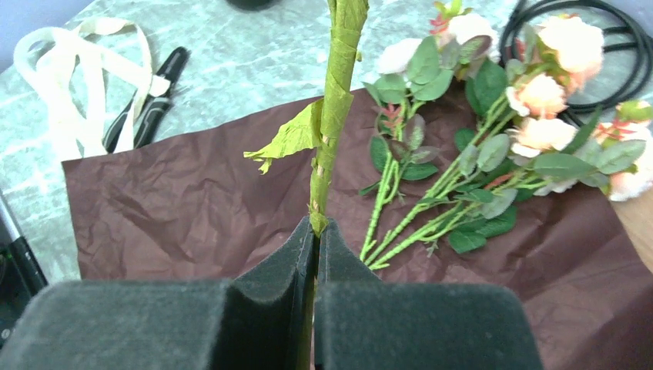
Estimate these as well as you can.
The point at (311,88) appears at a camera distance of 41 centimeters.
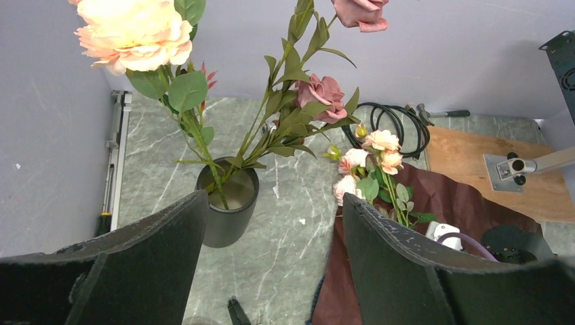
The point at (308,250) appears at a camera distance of 55 centimeters.
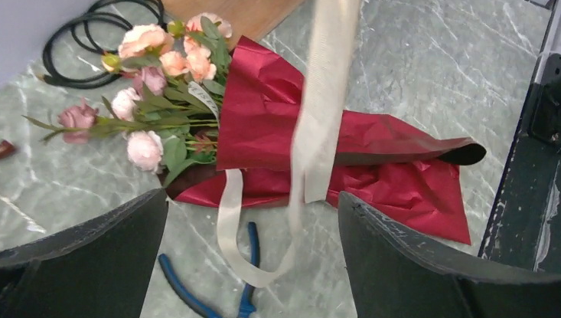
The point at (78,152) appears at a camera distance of 44 centimeters.
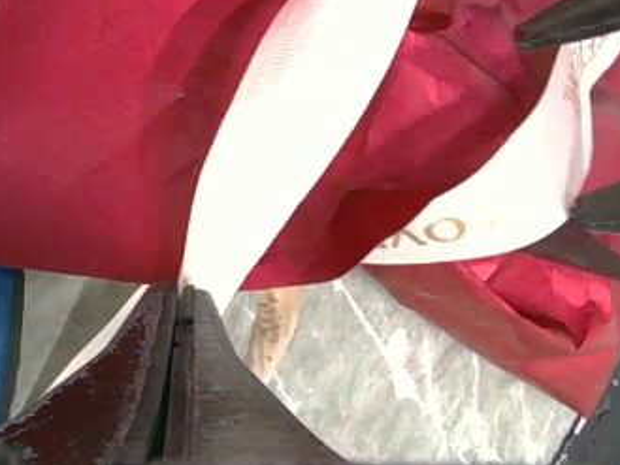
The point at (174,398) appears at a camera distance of 9 centimeters.
